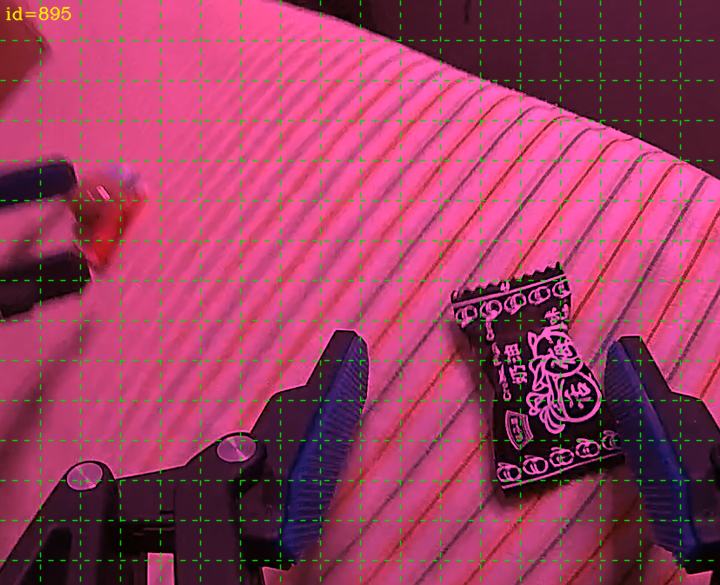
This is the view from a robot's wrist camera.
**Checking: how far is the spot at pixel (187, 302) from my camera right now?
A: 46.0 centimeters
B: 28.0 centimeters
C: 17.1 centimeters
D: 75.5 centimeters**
C

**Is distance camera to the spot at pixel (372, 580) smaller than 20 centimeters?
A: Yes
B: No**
A

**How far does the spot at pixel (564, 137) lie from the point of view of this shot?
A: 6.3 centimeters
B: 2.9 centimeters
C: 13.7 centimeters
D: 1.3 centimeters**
C

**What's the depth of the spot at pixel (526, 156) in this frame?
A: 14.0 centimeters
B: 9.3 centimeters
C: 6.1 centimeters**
A

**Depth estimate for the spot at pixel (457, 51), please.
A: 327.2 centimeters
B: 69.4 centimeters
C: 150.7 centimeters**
B

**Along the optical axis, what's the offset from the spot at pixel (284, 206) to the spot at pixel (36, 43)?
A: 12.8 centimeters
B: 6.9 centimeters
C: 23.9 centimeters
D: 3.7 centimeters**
A

